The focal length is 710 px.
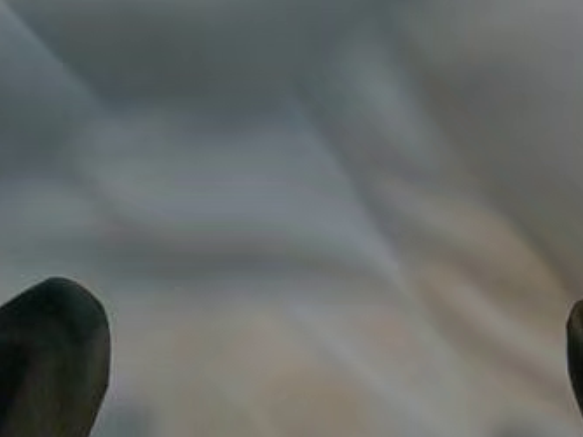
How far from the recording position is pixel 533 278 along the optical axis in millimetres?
163

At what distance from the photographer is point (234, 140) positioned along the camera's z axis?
0.549 ft

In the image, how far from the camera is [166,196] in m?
0.156

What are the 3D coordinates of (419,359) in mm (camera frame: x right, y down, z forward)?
(28, 31, 156)

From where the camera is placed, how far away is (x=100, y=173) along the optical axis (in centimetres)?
15.4

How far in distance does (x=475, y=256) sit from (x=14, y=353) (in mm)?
118

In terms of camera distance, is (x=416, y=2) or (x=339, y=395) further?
(x=416, y=2)

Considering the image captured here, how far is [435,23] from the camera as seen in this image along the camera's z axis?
18.0 cm

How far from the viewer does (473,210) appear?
17.0 cm

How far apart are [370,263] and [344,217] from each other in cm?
1.3

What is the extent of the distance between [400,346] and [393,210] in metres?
0.033

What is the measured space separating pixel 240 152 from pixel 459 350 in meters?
0.068

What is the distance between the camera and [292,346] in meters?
0.154

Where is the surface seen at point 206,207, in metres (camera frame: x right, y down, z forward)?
(-0.019, -0.002, 0.159)

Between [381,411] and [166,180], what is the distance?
0.068 metres

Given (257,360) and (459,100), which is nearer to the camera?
(257,360)

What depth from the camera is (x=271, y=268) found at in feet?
0.529

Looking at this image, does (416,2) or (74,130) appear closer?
(74,130)

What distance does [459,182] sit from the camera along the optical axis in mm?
171

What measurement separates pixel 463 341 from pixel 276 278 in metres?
0.045

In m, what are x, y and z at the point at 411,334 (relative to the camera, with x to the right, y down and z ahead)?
(0.027, 0.027, 0.160)
